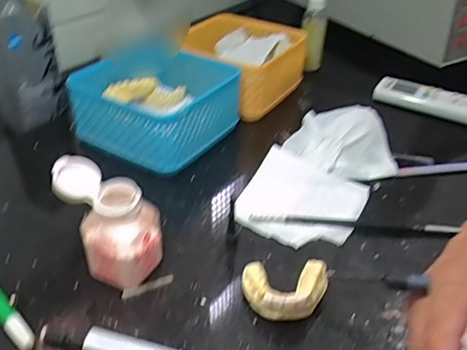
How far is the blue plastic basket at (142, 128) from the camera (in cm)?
48.2
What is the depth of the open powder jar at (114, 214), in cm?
32.4
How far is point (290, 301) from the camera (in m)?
0.299
